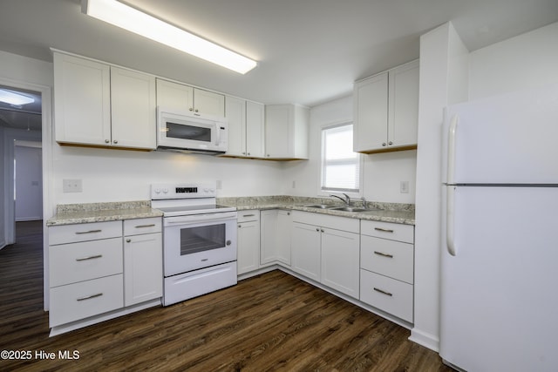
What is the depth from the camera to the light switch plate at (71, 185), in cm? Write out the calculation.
Edge pixels: (62, 186), (82, 186)
Real size across the line of sight: about 19.1 cm
Apparent size = 82 - 62 = 20 px
Focal length: about 240 px
Depth = focal length * real size / apparent size = 240 * 19.1 / 20 = 229.2 cm
